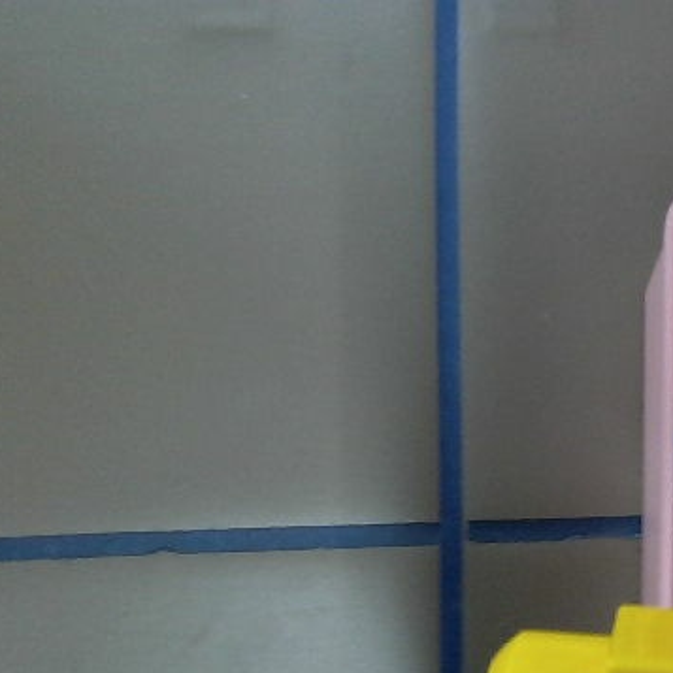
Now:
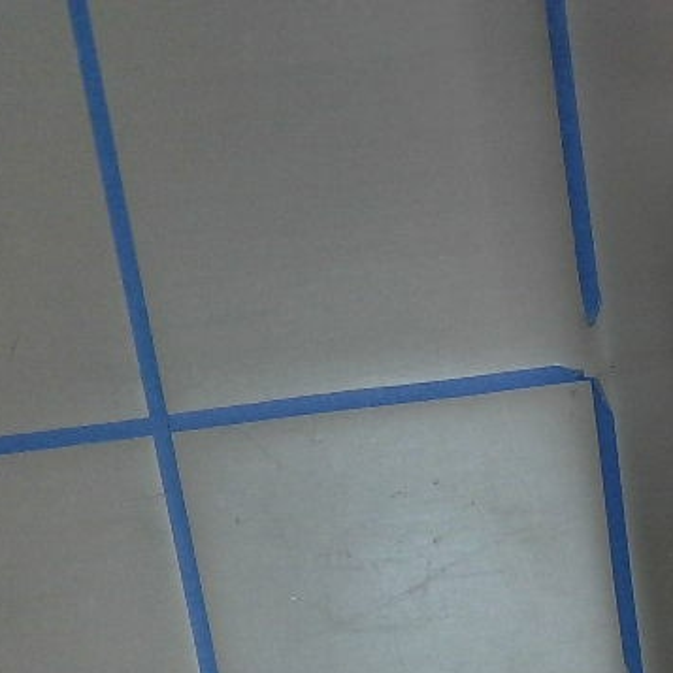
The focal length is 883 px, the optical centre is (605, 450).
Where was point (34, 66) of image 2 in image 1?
out of view
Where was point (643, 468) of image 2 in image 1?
out of view
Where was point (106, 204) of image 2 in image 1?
out of view
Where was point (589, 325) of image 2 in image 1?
out of view
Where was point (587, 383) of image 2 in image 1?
out of view
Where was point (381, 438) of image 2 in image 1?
out of view
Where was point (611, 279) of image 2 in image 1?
out of view
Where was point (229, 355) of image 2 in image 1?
out of view
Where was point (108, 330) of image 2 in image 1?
out of view
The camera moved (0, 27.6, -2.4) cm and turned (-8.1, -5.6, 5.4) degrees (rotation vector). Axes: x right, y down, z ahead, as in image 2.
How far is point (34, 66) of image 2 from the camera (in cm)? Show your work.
In image 1: out of view, so can't triangulate
Depth ≈ 43.5 cm
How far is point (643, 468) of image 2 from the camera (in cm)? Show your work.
In image 1: out of view, so can't triangulate
Depth ≈ 49.2 cm
